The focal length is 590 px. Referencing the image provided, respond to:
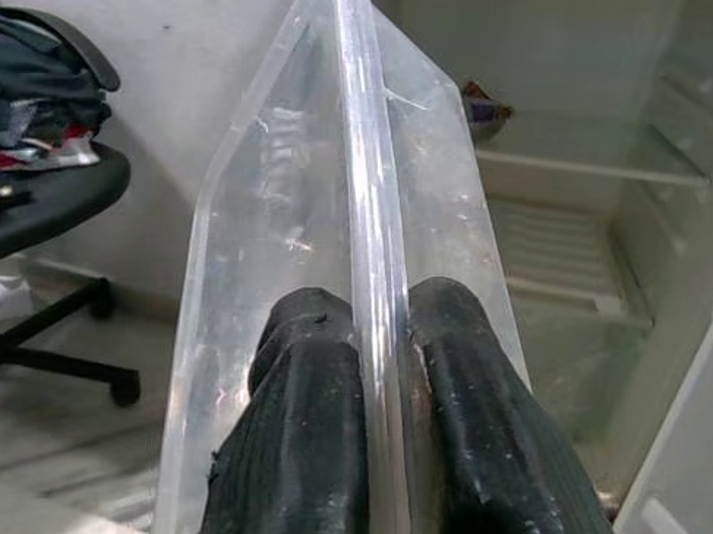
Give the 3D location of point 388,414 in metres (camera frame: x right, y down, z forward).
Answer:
(0.004, 0.019, 0.075)

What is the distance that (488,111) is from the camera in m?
0.732

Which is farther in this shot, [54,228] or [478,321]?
[54,228]

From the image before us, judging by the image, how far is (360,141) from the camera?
0.104m

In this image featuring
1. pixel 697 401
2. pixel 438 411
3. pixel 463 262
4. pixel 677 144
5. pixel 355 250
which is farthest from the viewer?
pixel 677 144

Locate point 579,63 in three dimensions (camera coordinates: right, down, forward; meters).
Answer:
(0.317, -0.290, 0.857)

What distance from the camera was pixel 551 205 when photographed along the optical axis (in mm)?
949

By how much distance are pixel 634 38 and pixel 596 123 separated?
4.76 inches

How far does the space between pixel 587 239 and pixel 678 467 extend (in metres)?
0.359

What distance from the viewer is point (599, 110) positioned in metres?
0.874

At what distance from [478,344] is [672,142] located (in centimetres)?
82.5

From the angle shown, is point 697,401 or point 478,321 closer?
point 478,321

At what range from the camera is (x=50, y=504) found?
96.2 cm

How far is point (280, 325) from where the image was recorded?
8.2 centimetres

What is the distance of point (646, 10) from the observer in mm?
822

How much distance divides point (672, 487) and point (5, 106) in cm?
105.0

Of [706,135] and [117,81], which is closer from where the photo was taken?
[706,135]

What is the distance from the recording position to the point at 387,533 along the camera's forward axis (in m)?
0.070

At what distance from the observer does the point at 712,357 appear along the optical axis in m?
0.542

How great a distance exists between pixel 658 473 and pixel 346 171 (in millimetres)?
660

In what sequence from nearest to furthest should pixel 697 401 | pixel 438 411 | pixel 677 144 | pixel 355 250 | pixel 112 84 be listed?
1. pixel 438 411
2. pixel 355 250
3. pixel 697 401
4. pixel 677 144
5. pixel 112 84

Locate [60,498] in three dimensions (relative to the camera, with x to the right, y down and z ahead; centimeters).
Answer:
(-50.3, 39.3, 97.2)

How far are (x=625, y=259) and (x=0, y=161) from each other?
954 mm
